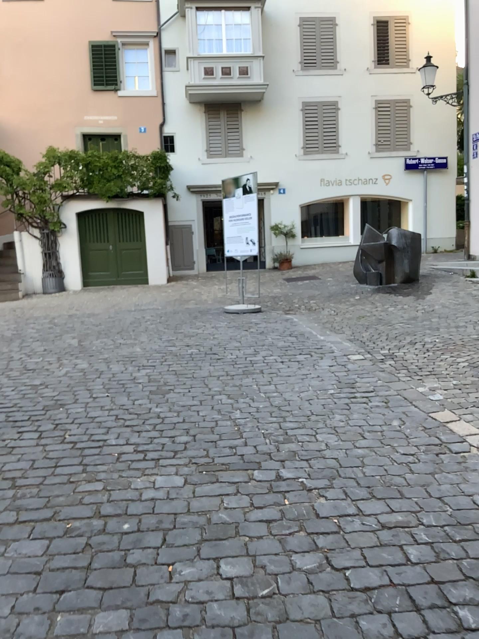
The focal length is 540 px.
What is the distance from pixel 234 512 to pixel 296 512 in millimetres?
288

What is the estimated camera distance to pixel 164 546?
7.27ft

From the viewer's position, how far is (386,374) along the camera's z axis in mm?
4668

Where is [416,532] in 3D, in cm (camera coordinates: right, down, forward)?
(76, 94, 229)

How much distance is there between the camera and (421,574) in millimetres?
2008

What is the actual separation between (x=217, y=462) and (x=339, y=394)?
1479 millimetres

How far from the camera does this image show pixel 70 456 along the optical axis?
10.3ft

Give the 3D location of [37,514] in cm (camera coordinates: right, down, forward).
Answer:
(-94, 95, 251)

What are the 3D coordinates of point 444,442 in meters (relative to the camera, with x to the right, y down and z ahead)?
(1.23, 0.77, 3.19)

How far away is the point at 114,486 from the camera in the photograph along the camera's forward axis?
2.76 meters

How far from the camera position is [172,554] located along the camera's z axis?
2.16m

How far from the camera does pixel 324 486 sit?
269 cm

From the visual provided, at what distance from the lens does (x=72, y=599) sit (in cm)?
191

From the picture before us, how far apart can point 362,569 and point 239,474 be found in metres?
0.95

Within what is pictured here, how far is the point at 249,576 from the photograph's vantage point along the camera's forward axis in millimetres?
2008

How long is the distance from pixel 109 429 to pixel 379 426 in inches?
70.0
